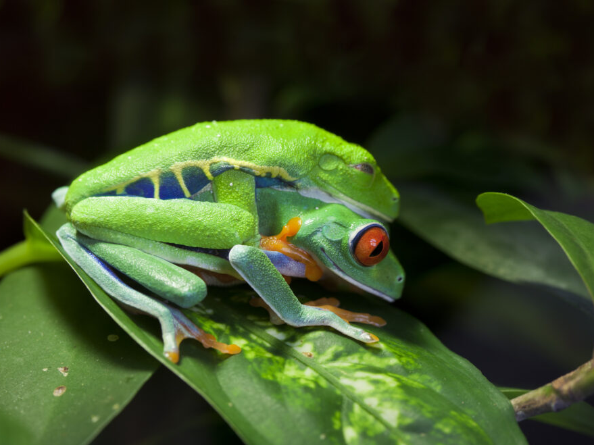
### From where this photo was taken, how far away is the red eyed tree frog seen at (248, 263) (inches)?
I'd estimate 4.3in.

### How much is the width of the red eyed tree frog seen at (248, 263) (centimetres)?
Around 2.6cm across.

